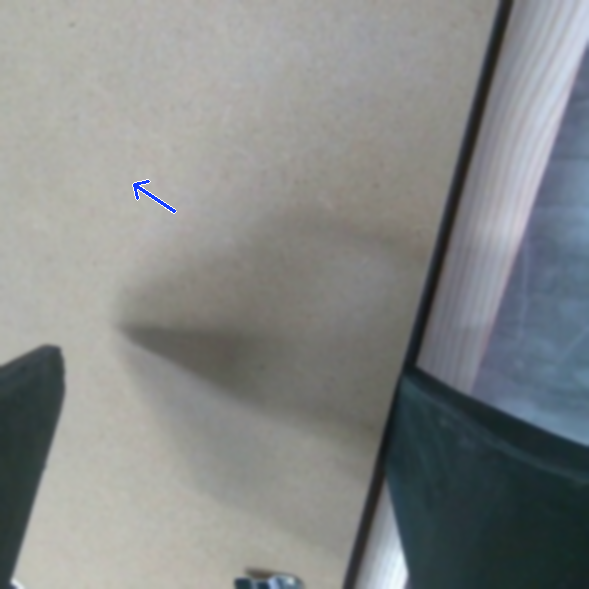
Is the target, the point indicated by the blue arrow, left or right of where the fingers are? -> Left, as far as I can tell.
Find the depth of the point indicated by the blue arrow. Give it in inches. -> I'd say 6.1 in.
